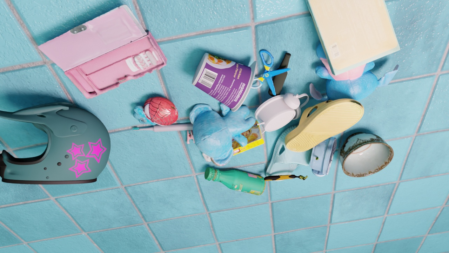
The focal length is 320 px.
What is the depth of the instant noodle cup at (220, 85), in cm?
78.6
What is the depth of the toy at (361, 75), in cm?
80.6
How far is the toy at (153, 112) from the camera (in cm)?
86.9
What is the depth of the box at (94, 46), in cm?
74.6
